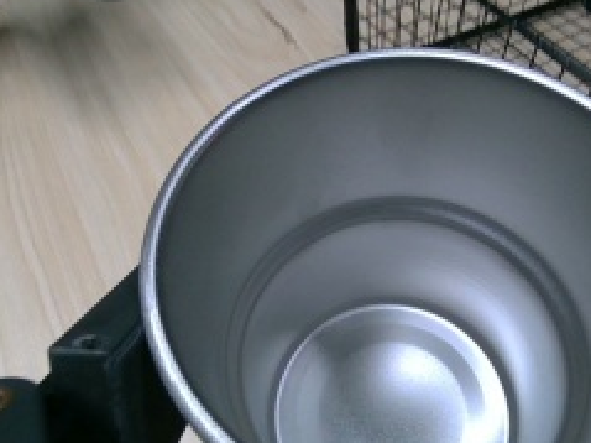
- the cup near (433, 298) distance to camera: 4.5 inches
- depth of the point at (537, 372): 3.7 inches
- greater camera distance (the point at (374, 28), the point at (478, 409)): the point at (374, 28)
